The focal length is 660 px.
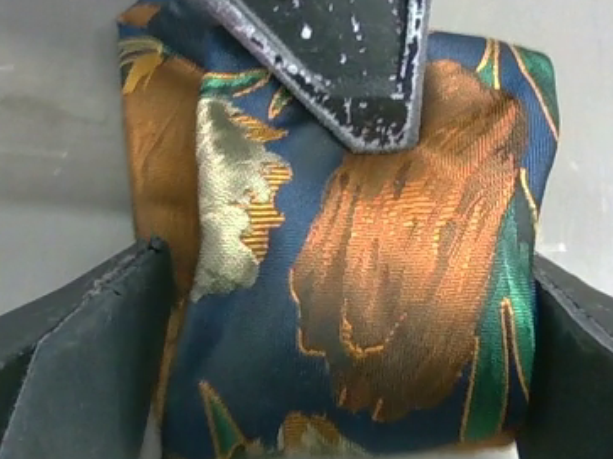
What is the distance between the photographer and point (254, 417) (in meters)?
0.114

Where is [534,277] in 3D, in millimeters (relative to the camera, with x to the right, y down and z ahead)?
(39, 8, 112)

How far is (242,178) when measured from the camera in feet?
0.374

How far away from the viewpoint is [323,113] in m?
0.112

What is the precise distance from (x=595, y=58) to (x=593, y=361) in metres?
0.124

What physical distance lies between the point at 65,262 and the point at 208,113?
0.060 metres

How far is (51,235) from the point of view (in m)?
0.155

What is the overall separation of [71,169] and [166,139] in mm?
39

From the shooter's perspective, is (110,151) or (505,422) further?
(110,151)

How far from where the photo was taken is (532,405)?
0.116 metres

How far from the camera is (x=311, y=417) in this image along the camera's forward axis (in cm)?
11.4

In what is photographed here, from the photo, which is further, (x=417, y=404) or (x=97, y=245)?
(x=97, y=245)

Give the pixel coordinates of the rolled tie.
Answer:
(347, 252)

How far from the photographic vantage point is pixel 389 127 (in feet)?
0.372

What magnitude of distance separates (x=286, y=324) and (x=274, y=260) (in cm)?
1.1

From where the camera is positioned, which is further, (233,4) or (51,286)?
(51,286)

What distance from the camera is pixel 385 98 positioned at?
11.2 centimetres

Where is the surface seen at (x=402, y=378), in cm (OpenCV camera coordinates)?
(1.6, 2.4, 11.0)
